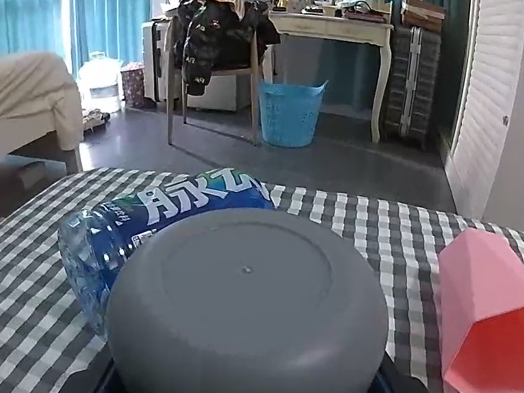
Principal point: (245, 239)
Report the vector from the camera to the blue plastic bottle as three numbers in inches, with axes x right, y down, z forward. (-2.7, 0.0, 6.4)
What would the coordinates of the pink hexagonal cup be in the camera's reference frame (x right, y down, z forward), in inches? (4.5, 1.7, 5.3)
